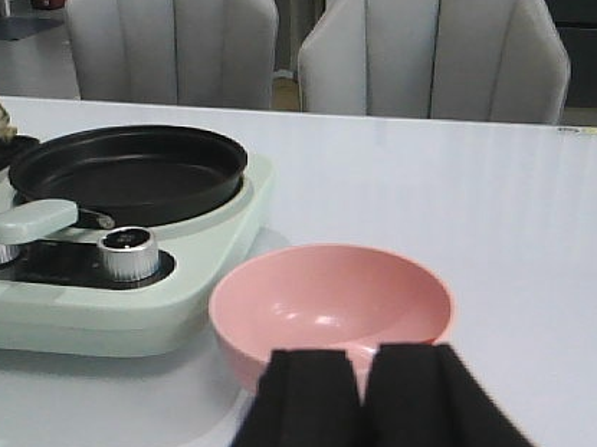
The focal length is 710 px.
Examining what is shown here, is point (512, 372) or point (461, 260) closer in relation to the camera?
point (512, 372)

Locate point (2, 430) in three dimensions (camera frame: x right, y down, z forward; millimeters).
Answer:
(-154, 108, 386)

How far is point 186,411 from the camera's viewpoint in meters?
0.397

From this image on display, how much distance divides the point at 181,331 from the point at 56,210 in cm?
9.8

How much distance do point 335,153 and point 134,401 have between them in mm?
432

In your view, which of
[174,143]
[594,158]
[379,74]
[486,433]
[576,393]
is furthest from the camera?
[379,74]

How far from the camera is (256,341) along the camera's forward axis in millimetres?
407

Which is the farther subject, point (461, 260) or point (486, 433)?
point (461, 260)

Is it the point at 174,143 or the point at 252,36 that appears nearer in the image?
the point at 174,143

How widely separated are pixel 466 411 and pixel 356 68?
4.140 feet

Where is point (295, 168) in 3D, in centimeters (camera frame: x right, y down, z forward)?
(-0.3, -5.6, 73.0)

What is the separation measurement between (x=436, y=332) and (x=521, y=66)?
3.143ft

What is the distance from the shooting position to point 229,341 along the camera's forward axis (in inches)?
13.74

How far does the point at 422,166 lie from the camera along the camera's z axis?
742 mm

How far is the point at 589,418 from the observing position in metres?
0.387

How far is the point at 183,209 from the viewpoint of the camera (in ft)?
1.542

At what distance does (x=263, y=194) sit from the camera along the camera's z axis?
20.98 inches

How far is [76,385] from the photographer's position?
418 millimetres

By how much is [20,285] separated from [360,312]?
0.194 m

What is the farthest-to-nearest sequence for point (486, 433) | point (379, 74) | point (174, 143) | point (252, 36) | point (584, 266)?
point (252, 36) > point (379, 74) > point (174, 143) > point (584, 266) > point (486, 433)

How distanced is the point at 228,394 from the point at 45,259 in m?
0.132

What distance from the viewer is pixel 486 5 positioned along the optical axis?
1265 millimetres

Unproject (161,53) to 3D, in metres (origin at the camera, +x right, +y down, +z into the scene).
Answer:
(-0.342, -0.426, 1.800)
